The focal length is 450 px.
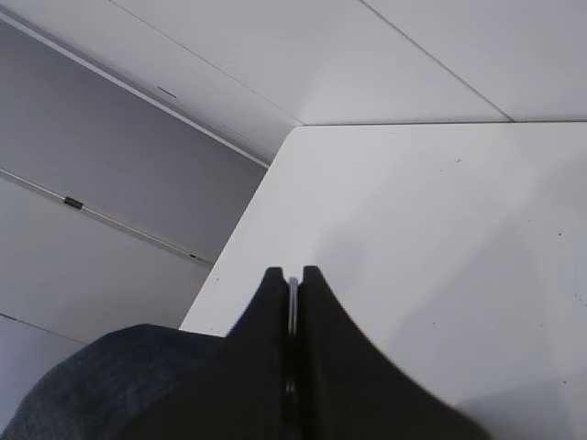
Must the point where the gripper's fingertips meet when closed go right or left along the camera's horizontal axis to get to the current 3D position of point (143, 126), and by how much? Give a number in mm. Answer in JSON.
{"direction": "left", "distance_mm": 389}

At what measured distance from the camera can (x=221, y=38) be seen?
484 mm

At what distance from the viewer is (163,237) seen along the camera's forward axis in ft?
3.97

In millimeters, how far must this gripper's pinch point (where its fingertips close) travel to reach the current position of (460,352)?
182

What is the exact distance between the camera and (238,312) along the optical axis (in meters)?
0.61

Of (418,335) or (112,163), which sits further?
(112,163)

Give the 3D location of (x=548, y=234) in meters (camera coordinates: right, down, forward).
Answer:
(0.140, 0.017, 0.251)

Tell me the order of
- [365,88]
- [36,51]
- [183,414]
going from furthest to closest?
[36,51] > [365,88] > [183,414]

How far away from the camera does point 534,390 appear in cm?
21.7

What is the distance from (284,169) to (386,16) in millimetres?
441

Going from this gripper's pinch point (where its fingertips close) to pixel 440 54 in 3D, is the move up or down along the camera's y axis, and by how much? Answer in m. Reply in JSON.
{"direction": "up", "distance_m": 0.126}

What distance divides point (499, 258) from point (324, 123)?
0.37 m

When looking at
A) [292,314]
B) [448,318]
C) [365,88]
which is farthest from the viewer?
[365,88]

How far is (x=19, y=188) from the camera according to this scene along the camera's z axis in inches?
42.76

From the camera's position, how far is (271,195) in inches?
28.18

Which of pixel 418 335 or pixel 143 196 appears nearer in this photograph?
pixel 418 335

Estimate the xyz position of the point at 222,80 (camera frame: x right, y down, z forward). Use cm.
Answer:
(-10.4, -17.4, 64.1)

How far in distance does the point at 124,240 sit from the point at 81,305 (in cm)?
19.7

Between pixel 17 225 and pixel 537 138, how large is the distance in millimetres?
1161

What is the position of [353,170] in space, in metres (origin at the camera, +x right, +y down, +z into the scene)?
(0.064, -0.036, 0.496)

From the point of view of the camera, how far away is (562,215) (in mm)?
248

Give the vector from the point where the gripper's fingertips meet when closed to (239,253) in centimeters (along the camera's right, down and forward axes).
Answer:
(-8.8, 5.6, 59.9)

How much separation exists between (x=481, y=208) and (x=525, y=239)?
1.78 inches

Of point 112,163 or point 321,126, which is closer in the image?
point 321,126

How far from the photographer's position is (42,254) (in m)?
1.12

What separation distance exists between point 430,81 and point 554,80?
95mm

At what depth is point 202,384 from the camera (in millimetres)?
68
